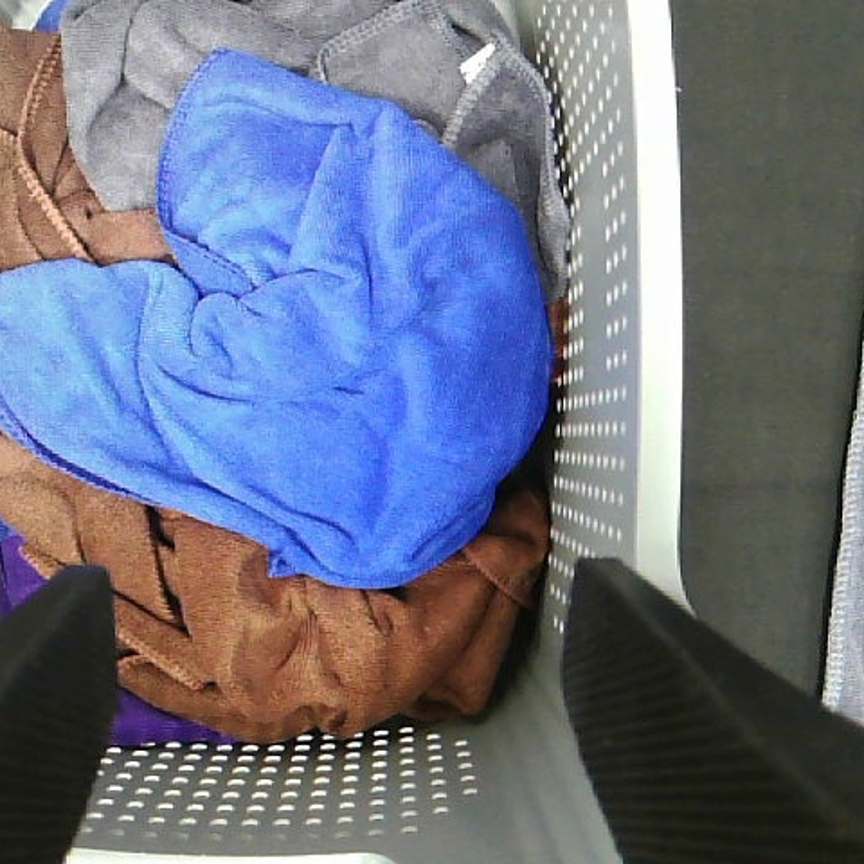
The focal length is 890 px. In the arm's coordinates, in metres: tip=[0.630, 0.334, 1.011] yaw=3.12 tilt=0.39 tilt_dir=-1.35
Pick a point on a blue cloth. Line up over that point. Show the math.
Blue cloth: pixel (326, 391)
Spot straight below the gripper: (379, 484)
Error right in the picture ≈ -0.021 m
Error up in the picture ≈ 0.036 m
Picture right, in the arm's axes = (cos(yaw), sin(yaw)) = (cos(3.12), sin(3.12)) = (-1.000, 0.022)
Picture up, in the arm's axes = (-sin(yaw), cos(yaw)) = (-0.022, -1.000)
Move = error right × picture right + error up × picture up = -0.021 × (-1.000, 0.022) + 0.036 × (-0.022, -1.000) = (0.020, -0.036) m
Goal = tip + move = (0.630, 0.334) + (0.020, -0.036) = (0.650, 0.298) m
Distance to move = √(0.020² + (-0.036)²) = 0.041 m
Lined up before moving (within 0.02 m)? 0.041 ≥ 0.02, so no
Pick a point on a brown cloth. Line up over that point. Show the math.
Brown cloth: pixel (245, 652)
Spot straight below the gripper: (379, 484)
Error right in the picture ≈ -0.048 m
Error up in the picture ≈ -0.060 m
Picture right, in the arm's axes = (cos(yaw), sin(yaw)) = (cos(3.12), sin(3.12)) = (-1.000, 0.022)
Picture up, in the arm's axes = (-sin(yaw), cos(yaw)) = (-0.022, -1.000)
Move = error right × picture right + error up × picture up = -0.048 × (-1.000, 0.022) + (-0.060) × (-0.022, -1.000) = (0.049, 0.059) m
Goal = tip + move = (0.630, 0.334) + (0.049, 0.059) = (0.679, 0.393) m
Distance to move = √(0.049² + 0.059²) = 0.077 m
Lined up before moving (within 0.02 m)? 0.077 ≥ 0.02, so no
